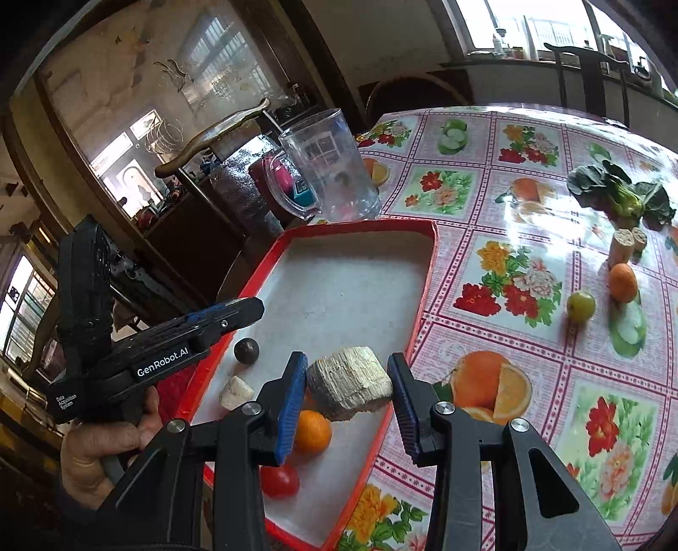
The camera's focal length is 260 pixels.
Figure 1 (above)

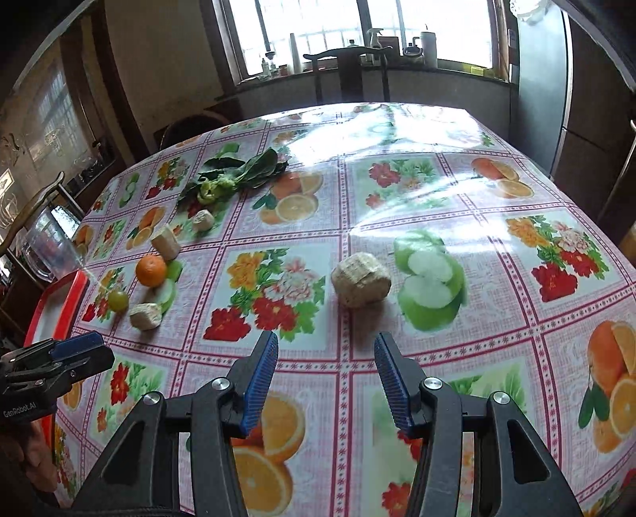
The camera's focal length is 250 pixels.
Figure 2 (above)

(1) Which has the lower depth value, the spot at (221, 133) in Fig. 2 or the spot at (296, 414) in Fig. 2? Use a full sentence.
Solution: Depth-wise, of the spot at (221, 133) in Fig. 2 and the spot at (296, 414) in Fig. 2, the nearer is the spot at (296, 414) in Fig. 2.
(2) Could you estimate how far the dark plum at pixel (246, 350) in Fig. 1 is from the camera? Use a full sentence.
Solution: The dark plum at pixel (246, 350) in Fig. 1 appears at a camera distance of 24.6 cm.
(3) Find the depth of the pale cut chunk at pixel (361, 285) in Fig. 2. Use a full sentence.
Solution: The camera is separated from the pale cut chunk at pixel (361, 285) in Fig. 2 by 14.4 cm.
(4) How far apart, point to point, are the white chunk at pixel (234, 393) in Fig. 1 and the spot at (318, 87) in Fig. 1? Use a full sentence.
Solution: A string stretched from the white chunk at pixel (234, 393) in Fig. 1 to the spot at (318, 87) in Fig. 1 would measure 166.0 cm.
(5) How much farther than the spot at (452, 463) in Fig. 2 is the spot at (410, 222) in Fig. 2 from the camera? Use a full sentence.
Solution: The difference in camera distance, the spot at (410, 222) in Fig. 2 minus the spot at (452, 463) in Fig. 2, is 16.0 cm.
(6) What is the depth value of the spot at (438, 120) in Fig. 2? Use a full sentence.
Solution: The z-distance from the camera to the spot at (438, 120) in Fig. 2 is 30.4 cm.
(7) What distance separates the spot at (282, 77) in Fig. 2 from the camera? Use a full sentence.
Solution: Measured from the camera, the spot at (282, 77) in Fig. 2 is 107.8 cm away.
